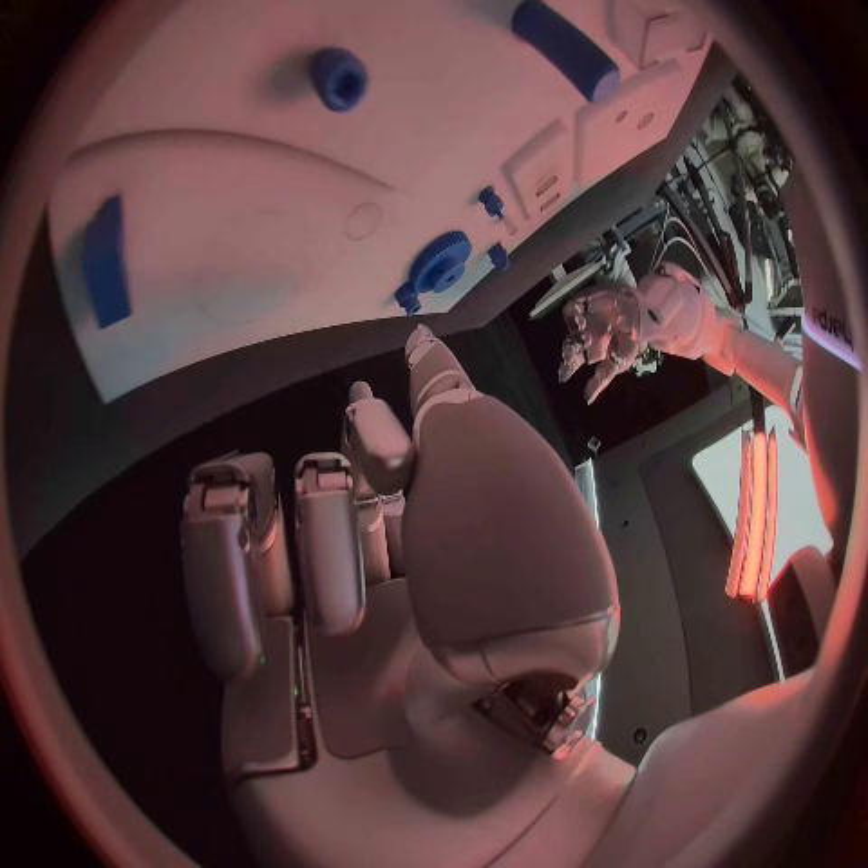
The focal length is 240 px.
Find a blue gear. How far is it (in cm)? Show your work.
Location: (438, 266)
Endpoints: (415, 290), (467, 237)
Size in pixels = √((467 - 415)² + (290 - 237)²) = 74 px
True size ≈ 5.8 cm
Distance = focal length × true size / size in pixels = 240 × 5.8 / 74 = 18.8 cm
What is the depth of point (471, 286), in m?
0.33
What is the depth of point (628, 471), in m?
2.03
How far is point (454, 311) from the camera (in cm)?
43.1
